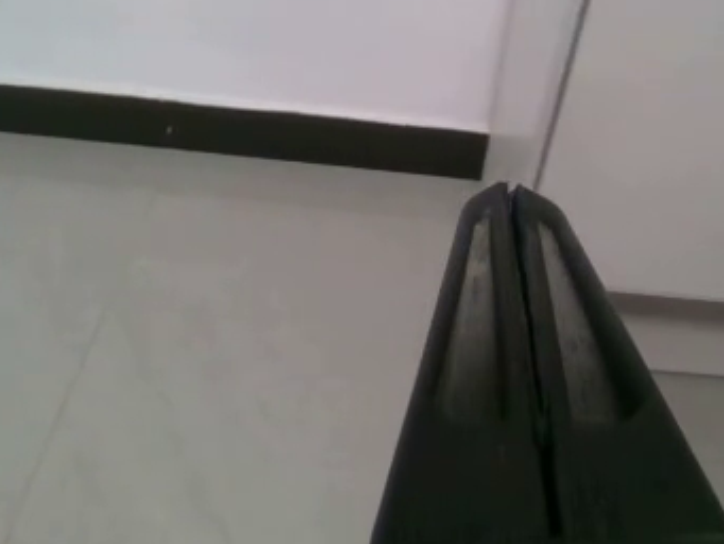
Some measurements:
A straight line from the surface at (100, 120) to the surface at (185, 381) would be 36.1 cm long.
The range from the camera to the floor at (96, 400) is 70.1 cm.
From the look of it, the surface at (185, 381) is 71.6 cm from the camera.
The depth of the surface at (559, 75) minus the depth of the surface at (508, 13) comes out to -26.6 cm.
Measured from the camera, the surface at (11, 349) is 73.2 cm away.
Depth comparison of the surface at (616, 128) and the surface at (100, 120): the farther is the surface at (100, 120).
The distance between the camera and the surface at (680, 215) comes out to 53.8 cm.
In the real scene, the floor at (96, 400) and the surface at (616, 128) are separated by 53.9 cm, point to point.
